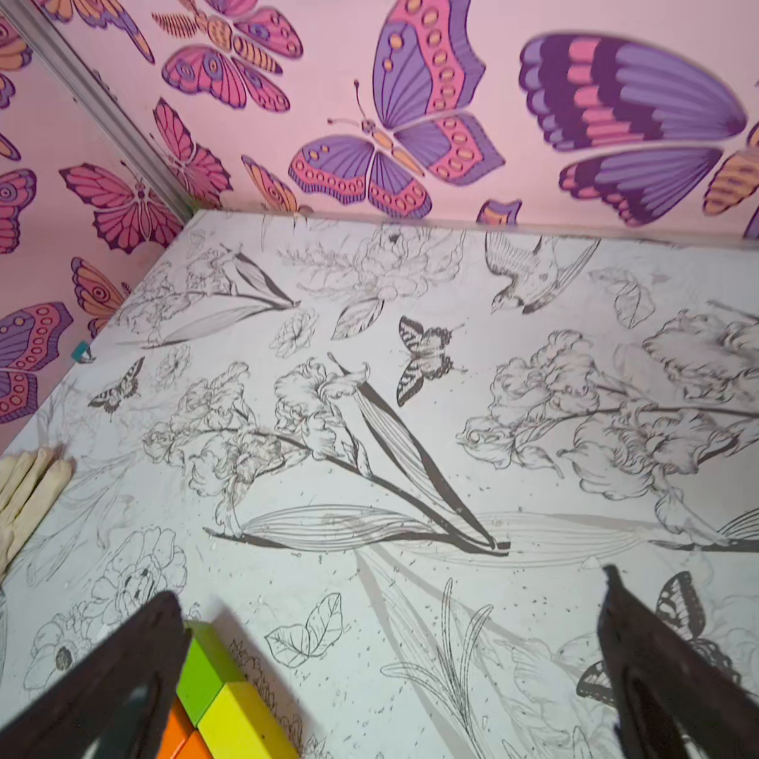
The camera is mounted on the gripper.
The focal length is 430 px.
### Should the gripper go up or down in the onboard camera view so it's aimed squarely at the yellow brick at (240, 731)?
Should be down.

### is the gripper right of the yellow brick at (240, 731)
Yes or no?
yes

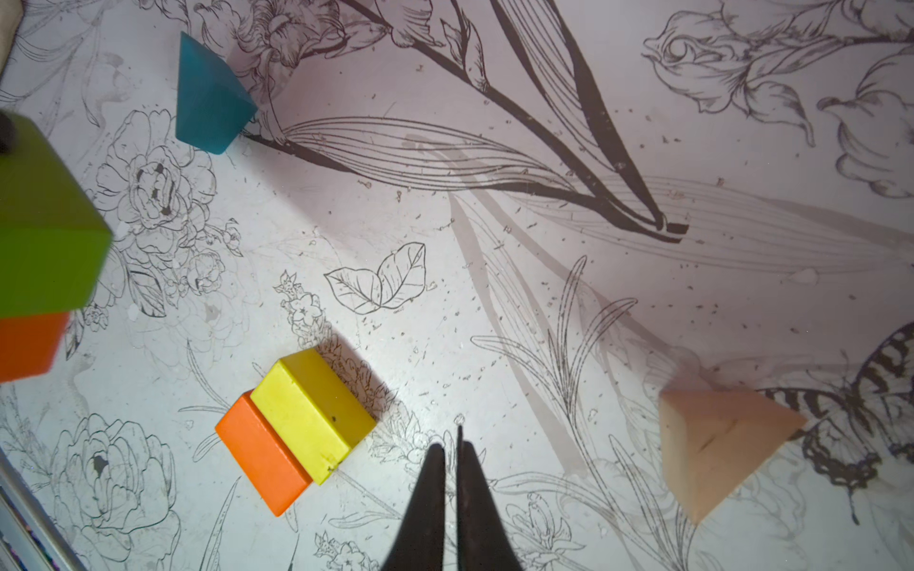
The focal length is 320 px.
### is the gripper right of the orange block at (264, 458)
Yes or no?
yes

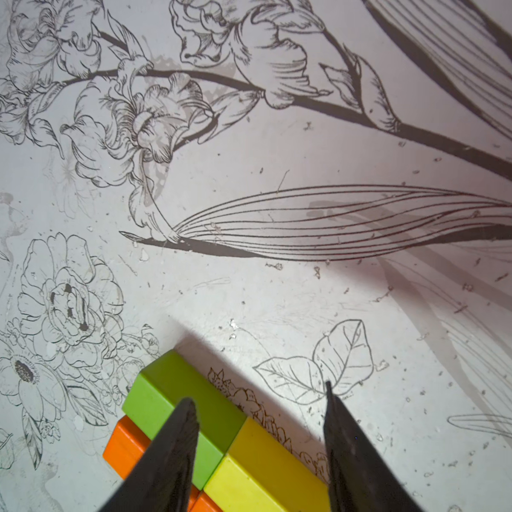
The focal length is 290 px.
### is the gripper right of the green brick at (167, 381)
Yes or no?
yes

